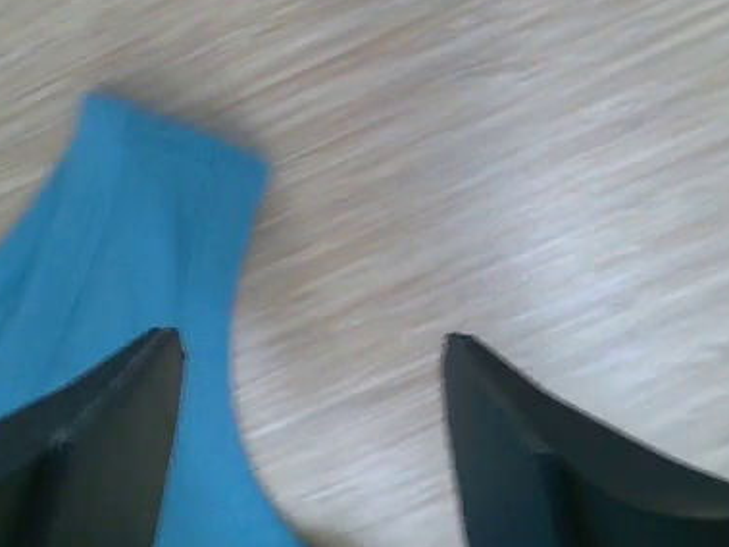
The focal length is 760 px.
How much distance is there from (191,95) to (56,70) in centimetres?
4.9

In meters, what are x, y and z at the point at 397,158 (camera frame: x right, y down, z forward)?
(0.011, -0.041, 0.271)

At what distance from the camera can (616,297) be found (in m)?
0.282

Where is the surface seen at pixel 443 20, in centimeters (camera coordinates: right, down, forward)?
(2.7, -8.9, 26.5)

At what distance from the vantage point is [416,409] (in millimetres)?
285

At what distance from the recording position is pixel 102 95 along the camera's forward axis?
0.261 m

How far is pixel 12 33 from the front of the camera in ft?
0.849

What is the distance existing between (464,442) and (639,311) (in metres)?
0.177

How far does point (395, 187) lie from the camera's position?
27.3 cm

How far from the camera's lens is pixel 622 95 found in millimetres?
271

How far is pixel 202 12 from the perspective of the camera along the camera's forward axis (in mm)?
261

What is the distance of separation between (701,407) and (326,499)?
145 millimetres

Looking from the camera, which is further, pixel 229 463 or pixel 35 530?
pixel 229 463

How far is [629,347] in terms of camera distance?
285 millimetres

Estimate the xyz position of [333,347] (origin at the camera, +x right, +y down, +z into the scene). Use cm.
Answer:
(-1.2, 2.7, 28.1)

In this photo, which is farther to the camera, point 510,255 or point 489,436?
point 510,255

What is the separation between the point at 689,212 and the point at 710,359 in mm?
55

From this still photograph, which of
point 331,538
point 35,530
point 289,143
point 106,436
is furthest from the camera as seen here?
point 331,538

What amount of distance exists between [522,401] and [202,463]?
0.204 m

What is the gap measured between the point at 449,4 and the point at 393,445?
0.162 m

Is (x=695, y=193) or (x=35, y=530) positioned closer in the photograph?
(x=35, y=530)

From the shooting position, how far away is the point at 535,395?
109mm

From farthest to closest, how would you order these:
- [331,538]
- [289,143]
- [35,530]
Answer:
[331,538] > [289,143] > [35,530]
